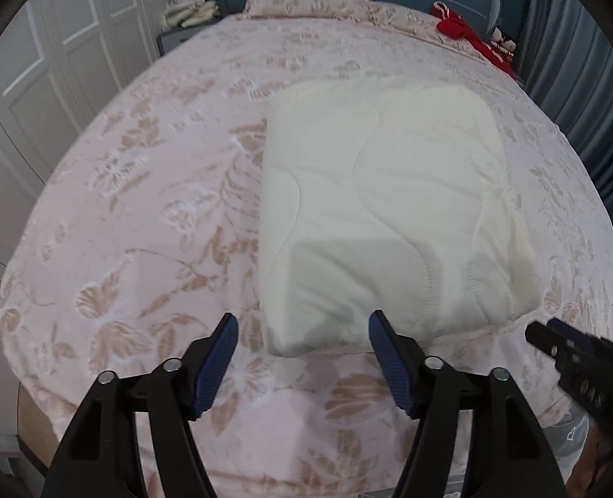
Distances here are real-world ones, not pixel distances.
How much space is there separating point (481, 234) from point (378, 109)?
131 mm

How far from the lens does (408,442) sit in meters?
0.163

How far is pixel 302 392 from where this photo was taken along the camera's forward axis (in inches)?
7.28

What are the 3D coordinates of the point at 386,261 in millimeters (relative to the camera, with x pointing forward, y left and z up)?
(141, -47, -8)

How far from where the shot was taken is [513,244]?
15.0cm

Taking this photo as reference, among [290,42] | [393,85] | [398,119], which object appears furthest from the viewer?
[290,42]

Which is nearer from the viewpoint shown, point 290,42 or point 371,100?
point 371,100

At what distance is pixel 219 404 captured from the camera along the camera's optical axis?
0.173 metres

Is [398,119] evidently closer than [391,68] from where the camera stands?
Yes

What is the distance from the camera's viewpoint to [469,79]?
1.956ft

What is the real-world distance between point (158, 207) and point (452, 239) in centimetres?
31.0

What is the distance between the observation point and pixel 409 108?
18.1cm

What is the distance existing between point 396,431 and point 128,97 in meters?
0.811

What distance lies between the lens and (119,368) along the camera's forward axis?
0.172 m

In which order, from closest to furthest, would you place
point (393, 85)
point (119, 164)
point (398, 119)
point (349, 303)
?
point (349, 303), point (398, 119), point (393, 85), point (119, 164)

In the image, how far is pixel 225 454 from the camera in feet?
0.501

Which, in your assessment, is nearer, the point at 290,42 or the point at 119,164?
the point at 119,164

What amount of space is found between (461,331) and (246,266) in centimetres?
20.0

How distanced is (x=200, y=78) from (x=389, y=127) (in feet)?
1.706

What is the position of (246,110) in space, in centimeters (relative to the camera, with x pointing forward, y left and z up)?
(37.2, 10.2, 23.9)

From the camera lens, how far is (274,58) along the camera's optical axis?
50.2cm

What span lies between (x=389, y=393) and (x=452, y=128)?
9.49 inches

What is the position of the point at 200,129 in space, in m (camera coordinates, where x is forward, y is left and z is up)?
(0.344, 0.172, 0.194)
